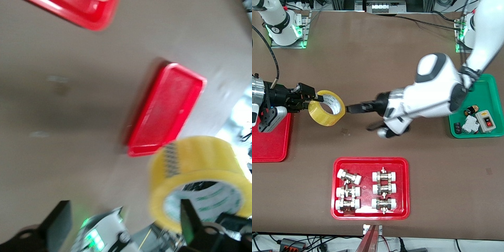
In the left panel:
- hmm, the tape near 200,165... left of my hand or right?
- Right, that's it.
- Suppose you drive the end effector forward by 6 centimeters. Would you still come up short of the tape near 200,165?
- No
